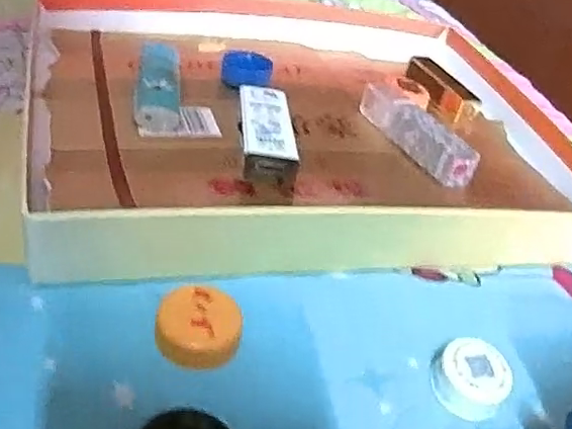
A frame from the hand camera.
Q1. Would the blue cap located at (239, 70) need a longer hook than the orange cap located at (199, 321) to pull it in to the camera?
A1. yes

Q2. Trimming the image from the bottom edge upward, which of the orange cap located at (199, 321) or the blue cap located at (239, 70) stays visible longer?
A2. the blue cap

